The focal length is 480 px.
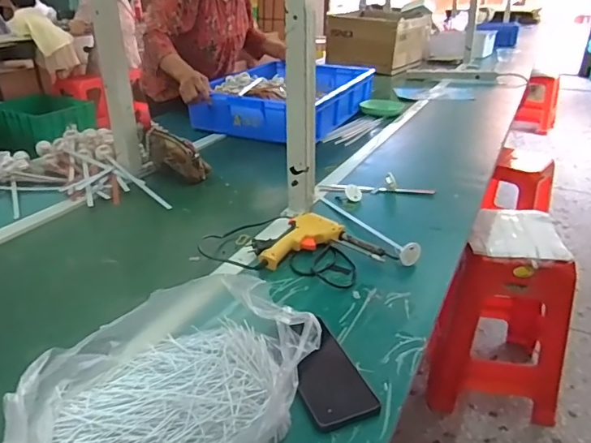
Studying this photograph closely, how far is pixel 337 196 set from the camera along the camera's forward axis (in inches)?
40.72

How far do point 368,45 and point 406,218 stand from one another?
1757mm

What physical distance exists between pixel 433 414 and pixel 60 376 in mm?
1286

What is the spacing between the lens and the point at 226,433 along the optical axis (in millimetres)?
431

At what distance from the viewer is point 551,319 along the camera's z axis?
1.314 meters

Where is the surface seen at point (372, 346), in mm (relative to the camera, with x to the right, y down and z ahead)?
(99, 160, 620)

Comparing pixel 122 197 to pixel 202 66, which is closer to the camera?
pixel 122 197

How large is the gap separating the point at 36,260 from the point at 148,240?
18.9cm

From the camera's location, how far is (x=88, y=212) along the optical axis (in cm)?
97.7

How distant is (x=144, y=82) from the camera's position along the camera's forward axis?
1.874 m

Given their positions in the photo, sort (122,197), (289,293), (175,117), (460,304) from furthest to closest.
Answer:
(175,117) > (460,304) > (122,197) > (289,293)

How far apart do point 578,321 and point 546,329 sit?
26.56 inches

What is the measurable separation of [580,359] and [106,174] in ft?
5.461

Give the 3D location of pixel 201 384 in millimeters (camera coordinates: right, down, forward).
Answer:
(-88, 154, 454)

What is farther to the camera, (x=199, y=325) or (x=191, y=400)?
(x=199, y=325)

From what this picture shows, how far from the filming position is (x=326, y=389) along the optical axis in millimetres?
541

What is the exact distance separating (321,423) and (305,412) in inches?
0.81

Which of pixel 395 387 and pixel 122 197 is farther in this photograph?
pixel 122 197

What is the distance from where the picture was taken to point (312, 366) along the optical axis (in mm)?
561

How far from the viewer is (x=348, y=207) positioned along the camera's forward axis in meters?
1.011

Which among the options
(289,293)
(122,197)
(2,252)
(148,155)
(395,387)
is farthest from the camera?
(148,155)

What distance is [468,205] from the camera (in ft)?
3.353

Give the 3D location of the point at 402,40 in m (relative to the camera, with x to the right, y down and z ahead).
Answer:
(0.543, -0.919, 2.450)
